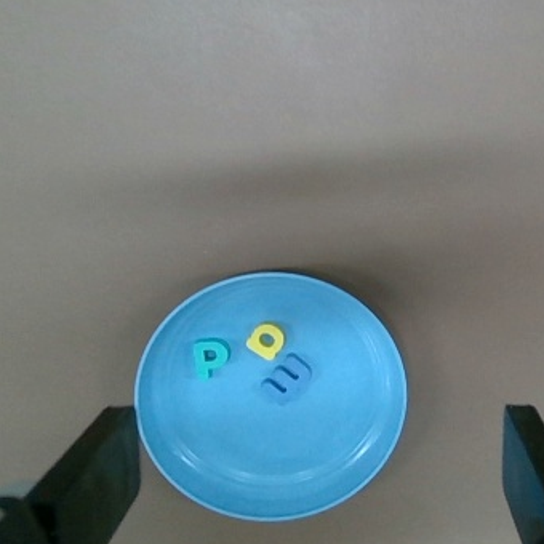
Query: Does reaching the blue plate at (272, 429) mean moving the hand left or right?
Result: Left.
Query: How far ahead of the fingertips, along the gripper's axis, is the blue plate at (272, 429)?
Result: About 0.300 meters along the axis.
